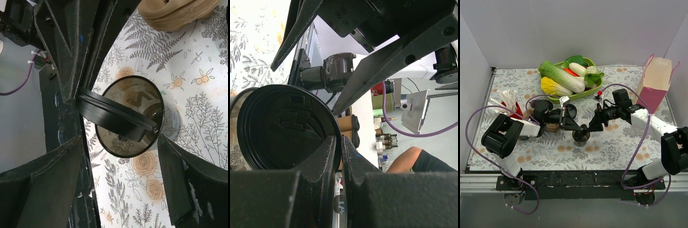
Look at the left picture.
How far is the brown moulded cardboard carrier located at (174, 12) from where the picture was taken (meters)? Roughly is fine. 0.22
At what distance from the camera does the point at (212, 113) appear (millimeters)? 231
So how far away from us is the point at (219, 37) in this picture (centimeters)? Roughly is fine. 24
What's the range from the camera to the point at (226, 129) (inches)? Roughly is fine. 9
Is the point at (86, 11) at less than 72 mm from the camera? No.
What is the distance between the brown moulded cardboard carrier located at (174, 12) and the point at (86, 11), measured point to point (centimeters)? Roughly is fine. 14
